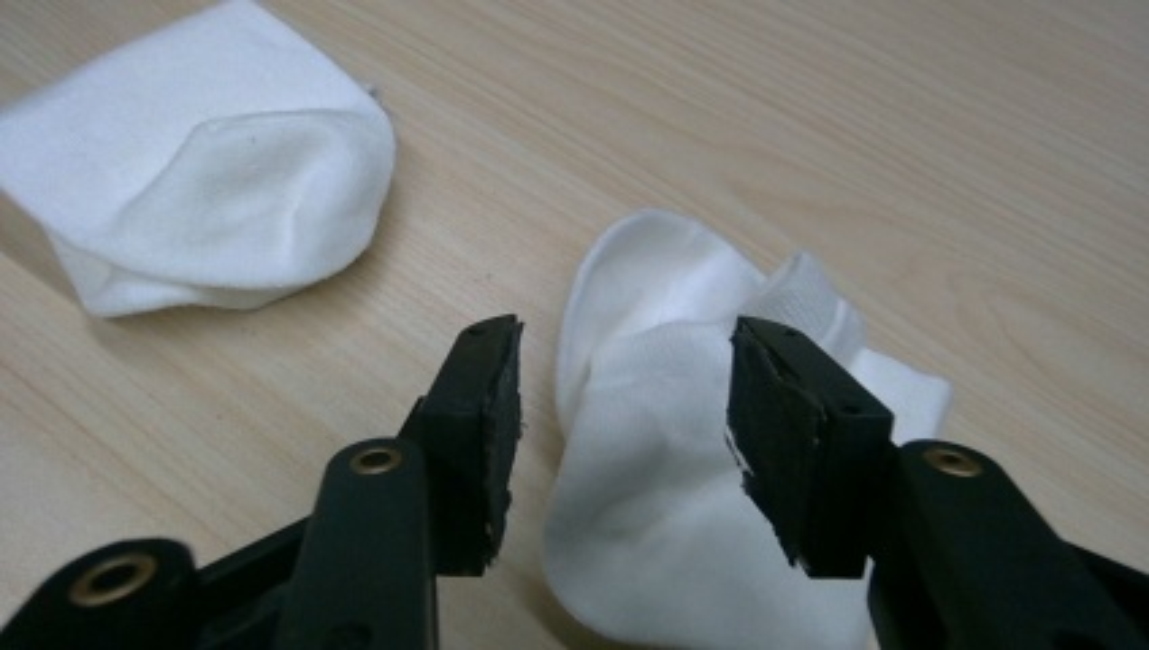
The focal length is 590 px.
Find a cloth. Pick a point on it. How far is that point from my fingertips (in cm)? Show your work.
Where the fingertips would meet: at (620, 359), depth ≈ 11.2 cm
Cloth: at (196, 161), depth ≈ 13.8 cm
Forward = object depth − fingertip depth = 13.8 − 11.2 = 2.6 cm
Right of the fingertips ≈ -9.8 cm
Down from the fingertips ≈ -4.5 cm
Straight-line distance = √(forward² + right² + down²) = √(2.6² + (-9.8)² + (-4.5)²) = 11.1 cm
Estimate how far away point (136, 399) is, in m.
0.126
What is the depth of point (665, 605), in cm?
11.9
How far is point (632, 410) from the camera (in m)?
0.119
